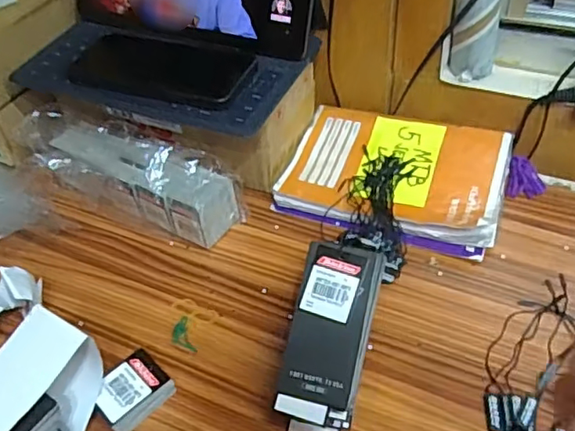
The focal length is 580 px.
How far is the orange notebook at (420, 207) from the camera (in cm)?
57.7
